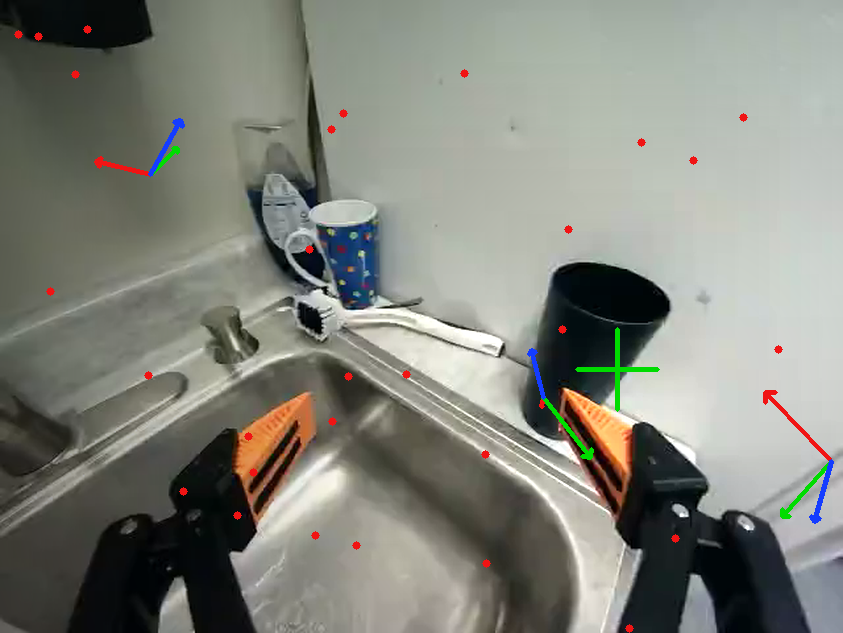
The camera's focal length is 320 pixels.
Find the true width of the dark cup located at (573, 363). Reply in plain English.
The dark cup located at (573, 363) is approximately 8.1 cm in width.

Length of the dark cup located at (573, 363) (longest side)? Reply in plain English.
The overall length of the dark cup located at (573, 363) works out to 17.3 cm.

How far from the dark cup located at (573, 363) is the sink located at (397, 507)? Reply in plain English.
Straight-line distance, the sink located at (397, 507) to the dark cup located at (573, 363): 34.8 cm.

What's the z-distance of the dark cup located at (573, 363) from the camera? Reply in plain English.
The dark cup located at (573, 363) appears at a camera distance of 25.3 cm.

